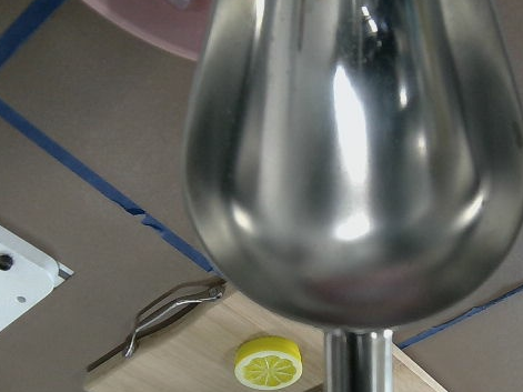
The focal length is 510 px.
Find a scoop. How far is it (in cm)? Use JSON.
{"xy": [358, 150], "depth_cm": 9.3}
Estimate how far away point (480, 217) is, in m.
0.106
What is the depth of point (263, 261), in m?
0.103
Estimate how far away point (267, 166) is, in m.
0.098
